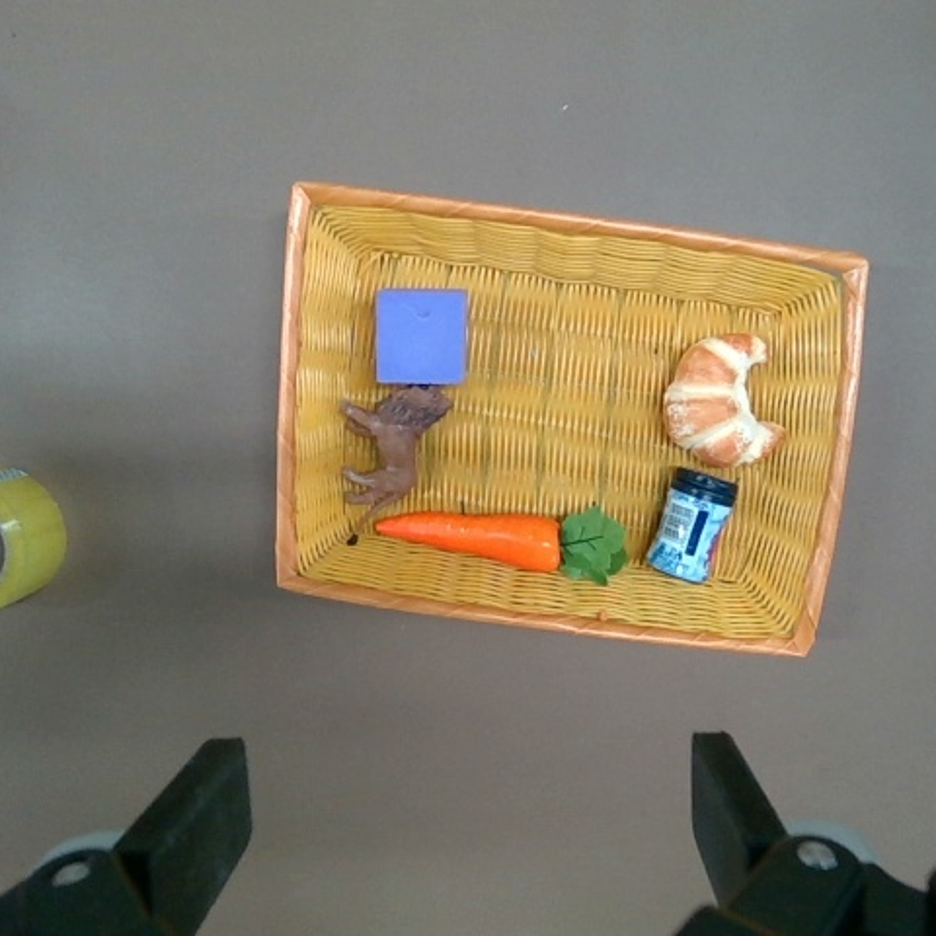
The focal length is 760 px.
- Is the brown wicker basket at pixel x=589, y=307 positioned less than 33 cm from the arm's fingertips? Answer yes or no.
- No
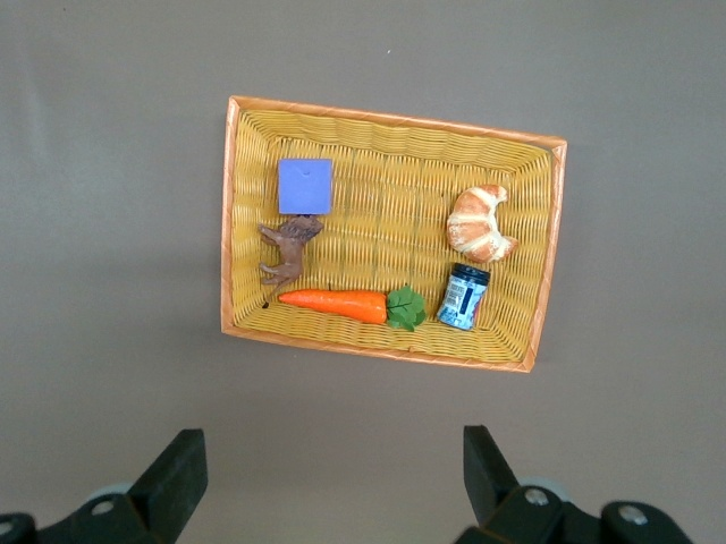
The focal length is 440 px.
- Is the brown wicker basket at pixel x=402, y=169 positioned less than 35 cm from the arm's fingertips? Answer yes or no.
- No
